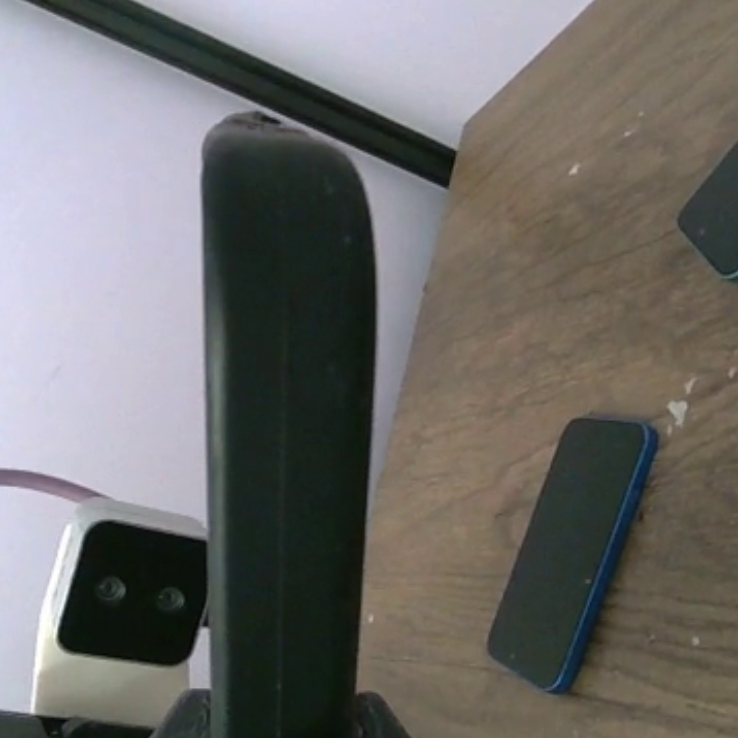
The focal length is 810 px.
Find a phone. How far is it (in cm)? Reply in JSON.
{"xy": [590, 493], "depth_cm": 42.7}
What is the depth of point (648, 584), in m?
0.379
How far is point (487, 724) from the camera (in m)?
0.461
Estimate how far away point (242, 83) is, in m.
0.786
